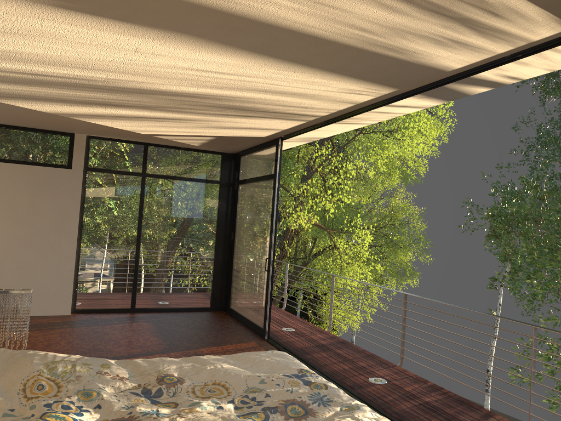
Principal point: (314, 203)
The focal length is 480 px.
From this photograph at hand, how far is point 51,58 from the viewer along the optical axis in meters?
2.24

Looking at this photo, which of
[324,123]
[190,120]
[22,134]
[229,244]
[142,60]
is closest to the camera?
[142,60]

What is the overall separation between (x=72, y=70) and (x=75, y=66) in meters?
0.09

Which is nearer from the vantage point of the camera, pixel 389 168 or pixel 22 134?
pixel 22 134

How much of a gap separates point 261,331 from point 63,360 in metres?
3.81

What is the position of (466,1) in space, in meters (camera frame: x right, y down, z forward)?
(0.60, -0.79, 1.90)

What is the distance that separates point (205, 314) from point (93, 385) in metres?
5.12

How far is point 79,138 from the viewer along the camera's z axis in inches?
262

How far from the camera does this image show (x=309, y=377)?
103 inches

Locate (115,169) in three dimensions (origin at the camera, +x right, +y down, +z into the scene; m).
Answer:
(-2.86, -0.48, 6.95)

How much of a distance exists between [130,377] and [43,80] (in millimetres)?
1636

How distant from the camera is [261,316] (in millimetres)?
6112

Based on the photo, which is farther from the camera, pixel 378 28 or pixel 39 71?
pixel 39 71

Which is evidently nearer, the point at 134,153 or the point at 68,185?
the point at 68,185

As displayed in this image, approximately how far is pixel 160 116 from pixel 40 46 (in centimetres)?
189

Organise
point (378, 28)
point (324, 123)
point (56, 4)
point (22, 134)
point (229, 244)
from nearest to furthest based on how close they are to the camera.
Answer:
point (56, 4)
point (378, 28)
point (324, 123)
point (22, 134)
point (229, 244)

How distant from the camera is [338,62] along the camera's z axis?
8.80 feet

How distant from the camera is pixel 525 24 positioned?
7.37 feet

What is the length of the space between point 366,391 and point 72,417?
2.90 m

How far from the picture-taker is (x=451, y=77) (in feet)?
10.7

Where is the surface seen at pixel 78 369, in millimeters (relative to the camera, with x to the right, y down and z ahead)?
(-1122, 790, 2297)

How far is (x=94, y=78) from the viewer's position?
2.64 meters

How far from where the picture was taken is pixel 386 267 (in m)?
19.2
